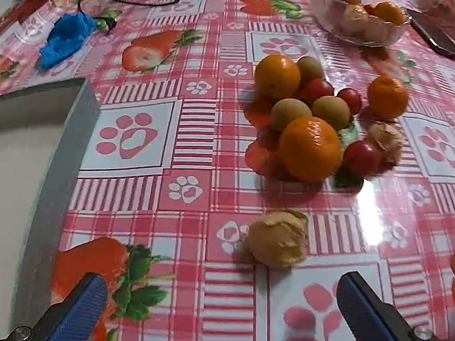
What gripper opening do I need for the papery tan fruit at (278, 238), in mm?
About 31 mm.
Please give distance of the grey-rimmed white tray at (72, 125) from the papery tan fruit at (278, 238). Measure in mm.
The distance is about 139 mm.
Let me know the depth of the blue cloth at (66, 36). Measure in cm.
Its depth is about 26.9 cm.
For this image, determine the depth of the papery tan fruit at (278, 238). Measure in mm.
Depth: 119 mm.
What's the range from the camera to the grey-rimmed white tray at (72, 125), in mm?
151 mm from the camera.
